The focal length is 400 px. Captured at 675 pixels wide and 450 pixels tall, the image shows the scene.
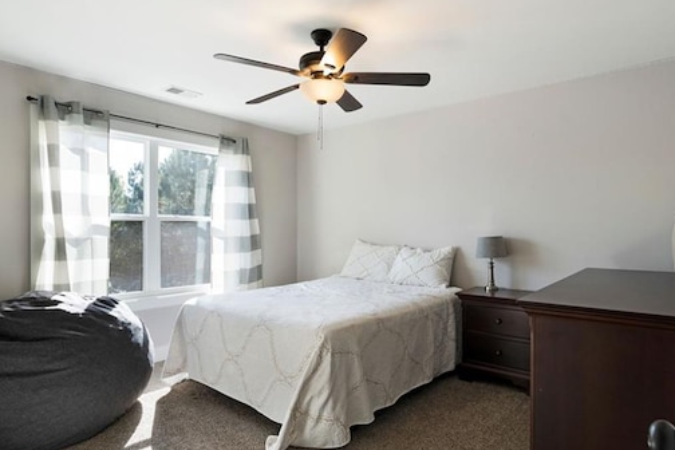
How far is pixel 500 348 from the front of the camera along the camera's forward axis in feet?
9.99

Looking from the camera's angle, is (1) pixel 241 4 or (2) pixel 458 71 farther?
(2) pixel 458 71

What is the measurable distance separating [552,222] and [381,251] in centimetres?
159

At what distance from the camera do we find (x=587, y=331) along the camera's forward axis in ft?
4.82

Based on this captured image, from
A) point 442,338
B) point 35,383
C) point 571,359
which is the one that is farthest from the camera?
point 442,338

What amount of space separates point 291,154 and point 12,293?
122 inches

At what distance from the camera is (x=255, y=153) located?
15.1 ft

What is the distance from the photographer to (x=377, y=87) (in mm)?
3344

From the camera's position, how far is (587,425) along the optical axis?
1.47 m

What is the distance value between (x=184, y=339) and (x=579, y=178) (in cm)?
331

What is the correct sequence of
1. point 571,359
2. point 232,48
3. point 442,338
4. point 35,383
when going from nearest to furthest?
point 571,359, point 35,383, point 232,48, point 442,338

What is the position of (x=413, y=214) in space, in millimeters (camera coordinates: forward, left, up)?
(4106, -779, 102)

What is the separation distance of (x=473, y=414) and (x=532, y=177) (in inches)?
77.8

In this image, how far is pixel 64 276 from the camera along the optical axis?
3.03 metres

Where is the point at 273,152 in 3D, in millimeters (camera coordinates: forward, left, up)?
(4811, 756, 871)

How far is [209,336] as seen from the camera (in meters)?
2.76

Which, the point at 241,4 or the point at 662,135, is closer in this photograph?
the point at 241,4

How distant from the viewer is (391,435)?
7.58 feet

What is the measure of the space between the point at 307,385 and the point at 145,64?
2462 mm

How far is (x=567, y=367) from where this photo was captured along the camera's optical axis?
1511mm

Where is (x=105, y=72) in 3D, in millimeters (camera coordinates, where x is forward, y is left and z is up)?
(3064, 1754, 1148)

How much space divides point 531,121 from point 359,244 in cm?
202

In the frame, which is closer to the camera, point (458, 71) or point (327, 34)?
point (327, 34)
